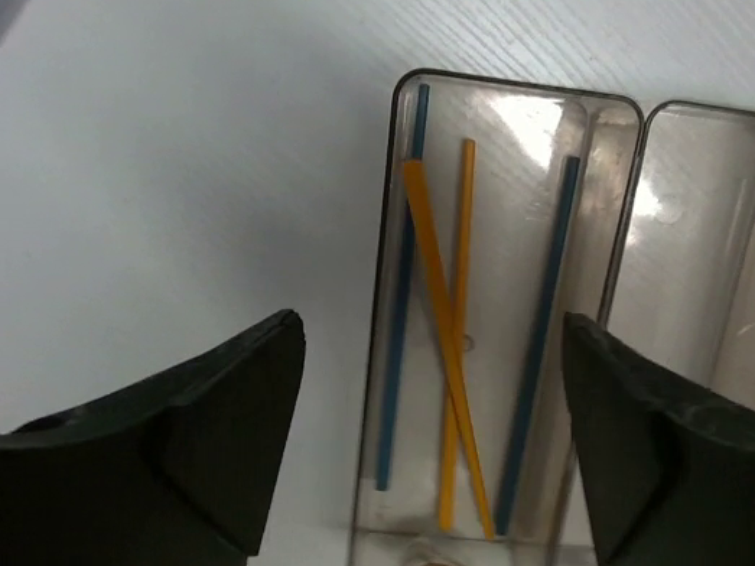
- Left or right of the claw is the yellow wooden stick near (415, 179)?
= left
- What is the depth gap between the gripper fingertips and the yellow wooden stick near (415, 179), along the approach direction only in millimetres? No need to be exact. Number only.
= 95
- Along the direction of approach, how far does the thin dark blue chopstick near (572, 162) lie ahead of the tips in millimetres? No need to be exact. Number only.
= 102
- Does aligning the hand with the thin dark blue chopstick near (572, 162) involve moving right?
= yep
